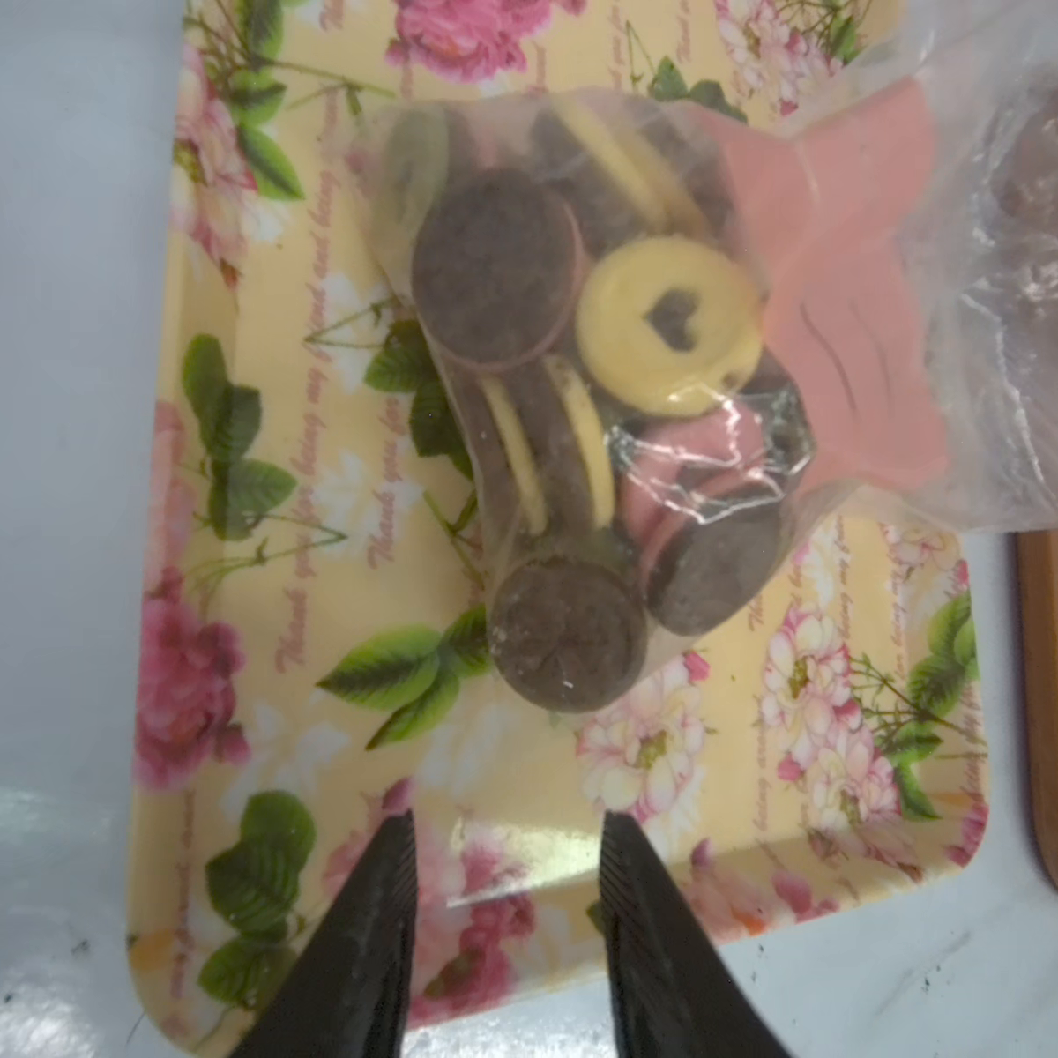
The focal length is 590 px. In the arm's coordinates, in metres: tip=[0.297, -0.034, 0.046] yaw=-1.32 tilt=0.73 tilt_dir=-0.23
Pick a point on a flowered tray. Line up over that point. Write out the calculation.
Flowered tray: at (262, 567)
Where the gripper would land: (455, 797)
Gap right in the picture ≈ -0.040 m
Gap up in the picture ≈ 0.044 m
Picture right, in the arm's axes = (cos(yaw), sin(yaw)) = (cos(-1.32), sin(-1.32)) = (0.248, -0.969)
Picture up, in the arm's axes = (-sin(yaw), cos(yaw)) = (0.969, 0.248)
Move = gap right · picture right + gap up · picture up = -0.040 · (0.248, -0.969) + 0.044 · (0.969, 0.248) = (0.033, 0.050) m
Target = tip + move = (0.297, -0.034) + (0.033, 0.050) = (0.330, 0.016) m
Distance to move = √(0.033² + 0.050²) = 0.060 m
Lined up before the move (within 0.02 m)? 0.060 ≥ 0.02, so no
